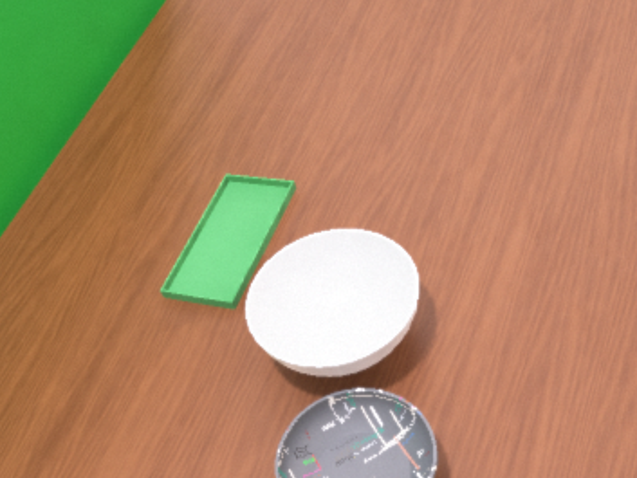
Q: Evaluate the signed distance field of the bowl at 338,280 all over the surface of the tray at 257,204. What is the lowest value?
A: approx. 6 cm
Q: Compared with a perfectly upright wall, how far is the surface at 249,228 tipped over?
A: approx. 90°
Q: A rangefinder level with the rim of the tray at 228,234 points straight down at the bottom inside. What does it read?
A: approx. 1 cm
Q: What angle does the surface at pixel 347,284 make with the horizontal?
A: approx. 41°
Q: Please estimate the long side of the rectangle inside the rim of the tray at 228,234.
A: approx. 18 cm
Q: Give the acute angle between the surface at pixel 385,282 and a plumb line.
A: approx. 40°
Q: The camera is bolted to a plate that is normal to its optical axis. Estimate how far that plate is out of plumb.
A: approx. 45°
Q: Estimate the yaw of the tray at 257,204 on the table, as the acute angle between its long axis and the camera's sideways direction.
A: approx. 69°
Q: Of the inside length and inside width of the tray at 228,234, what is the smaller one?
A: approx. 9 cm
